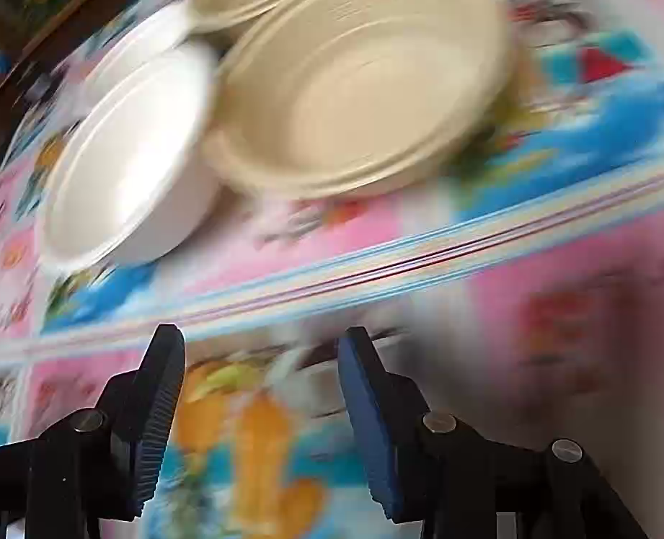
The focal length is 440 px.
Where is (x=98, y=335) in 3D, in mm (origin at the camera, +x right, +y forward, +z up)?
(-136, 234, -41)

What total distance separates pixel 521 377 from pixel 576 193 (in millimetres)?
70

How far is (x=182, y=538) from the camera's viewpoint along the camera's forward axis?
154 millimetres

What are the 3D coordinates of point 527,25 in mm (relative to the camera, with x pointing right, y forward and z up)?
(106, 188, 120)

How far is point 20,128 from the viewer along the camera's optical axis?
548mm

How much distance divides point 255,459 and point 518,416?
9.7 centimetres

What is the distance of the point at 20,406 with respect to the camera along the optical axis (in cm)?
24.3

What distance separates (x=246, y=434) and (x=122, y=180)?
183 millimetres

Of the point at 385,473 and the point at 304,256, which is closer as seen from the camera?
the point at 385,473

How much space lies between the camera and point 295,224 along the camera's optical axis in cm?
20.3

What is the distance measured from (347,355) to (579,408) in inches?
3.04

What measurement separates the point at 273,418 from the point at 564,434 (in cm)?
10.6

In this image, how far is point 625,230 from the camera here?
0.132m

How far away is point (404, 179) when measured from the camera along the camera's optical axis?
0.555 feet

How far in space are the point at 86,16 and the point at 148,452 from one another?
148.9 cm

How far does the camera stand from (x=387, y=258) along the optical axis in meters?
0.174

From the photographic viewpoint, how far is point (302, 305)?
0.599 feet

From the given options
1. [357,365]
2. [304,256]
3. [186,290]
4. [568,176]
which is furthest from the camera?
[186,290]

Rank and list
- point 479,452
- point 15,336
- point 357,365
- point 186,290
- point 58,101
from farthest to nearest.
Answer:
point 58,101, point 15,336, point 186,290, point 357,365, point 479,452

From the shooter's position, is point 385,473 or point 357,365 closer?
point 385,473

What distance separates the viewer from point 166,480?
17.1cm

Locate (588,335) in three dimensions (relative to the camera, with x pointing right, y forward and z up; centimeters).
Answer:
(8.4, 12.6, -2.3)

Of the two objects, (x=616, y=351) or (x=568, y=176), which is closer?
(x=616, y=351)
